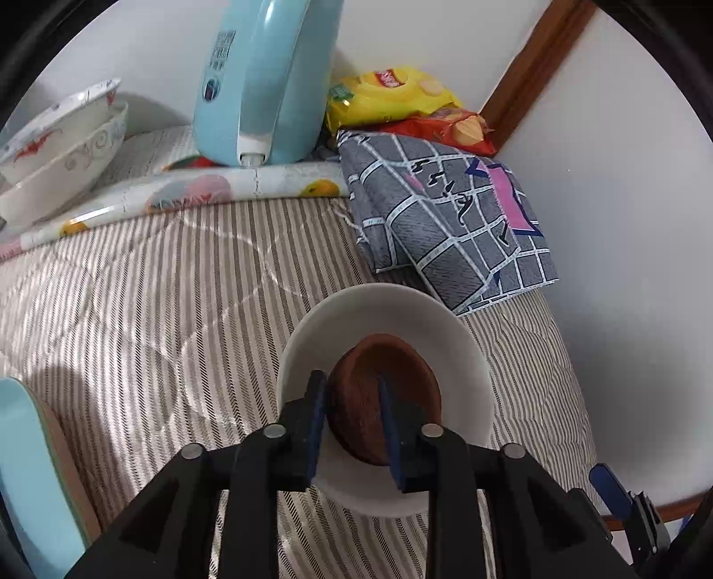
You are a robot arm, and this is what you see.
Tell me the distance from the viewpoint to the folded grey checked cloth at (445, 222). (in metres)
0.206 metres
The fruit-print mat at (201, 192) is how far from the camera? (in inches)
7.5 inches
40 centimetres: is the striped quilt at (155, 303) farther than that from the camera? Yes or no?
No
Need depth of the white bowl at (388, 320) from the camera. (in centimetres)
16.0 centimetres
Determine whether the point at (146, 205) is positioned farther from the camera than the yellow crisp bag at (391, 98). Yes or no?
No
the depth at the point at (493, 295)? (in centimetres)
27.0 centimetres
